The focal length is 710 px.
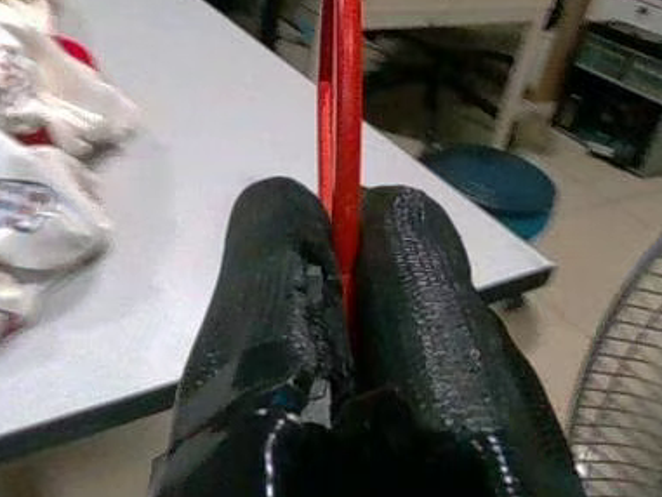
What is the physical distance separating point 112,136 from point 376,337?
0.415 m

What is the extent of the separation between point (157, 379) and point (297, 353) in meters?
0.255

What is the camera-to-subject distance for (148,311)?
1.089 ft

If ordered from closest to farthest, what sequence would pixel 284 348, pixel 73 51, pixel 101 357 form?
pixel 284 348 < pixel 101 357 < pixel 73 51

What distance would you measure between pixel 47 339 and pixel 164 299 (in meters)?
0.058

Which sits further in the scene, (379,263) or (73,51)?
(73,51)

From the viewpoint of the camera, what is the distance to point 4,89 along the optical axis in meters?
0.324

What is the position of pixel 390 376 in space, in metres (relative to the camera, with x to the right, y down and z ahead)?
(0.005, 0.011, 0.066)

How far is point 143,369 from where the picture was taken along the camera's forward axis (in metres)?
0.304

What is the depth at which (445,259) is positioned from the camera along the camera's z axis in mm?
76

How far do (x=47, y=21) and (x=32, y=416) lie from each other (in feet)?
1.272

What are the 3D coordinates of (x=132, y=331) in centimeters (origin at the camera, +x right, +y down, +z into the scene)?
(-9.0, 3.7, 32.0)

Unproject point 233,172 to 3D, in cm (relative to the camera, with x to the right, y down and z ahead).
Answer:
(-6.4, -4.9, 45.7)

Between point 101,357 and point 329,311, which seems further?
point 101,357

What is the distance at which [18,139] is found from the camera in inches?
13.19

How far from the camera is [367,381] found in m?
0.070

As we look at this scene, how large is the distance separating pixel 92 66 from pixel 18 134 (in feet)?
0.736

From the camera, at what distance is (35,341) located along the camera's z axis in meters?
0.301

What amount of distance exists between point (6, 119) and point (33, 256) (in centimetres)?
7.0

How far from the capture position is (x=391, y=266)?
2.96 inches

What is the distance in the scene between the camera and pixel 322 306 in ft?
0.216

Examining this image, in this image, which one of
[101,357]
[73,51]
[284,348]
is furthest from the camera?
[73,51]
